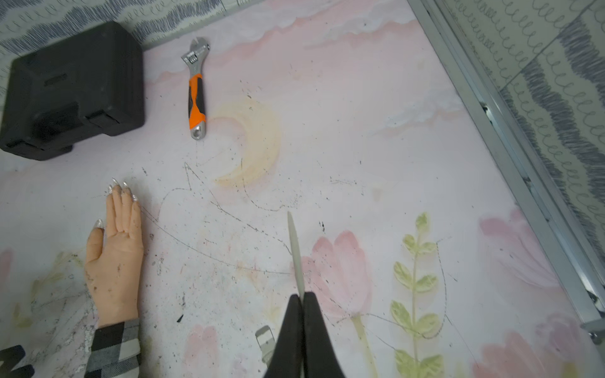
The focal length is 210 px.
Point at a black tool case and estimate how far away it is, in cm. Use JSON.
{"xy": [74, 95], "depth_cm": 35.7}
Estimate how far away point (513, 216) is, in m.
0.270
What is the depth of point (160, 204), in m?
0.356
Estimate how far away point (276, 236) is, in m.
0.312
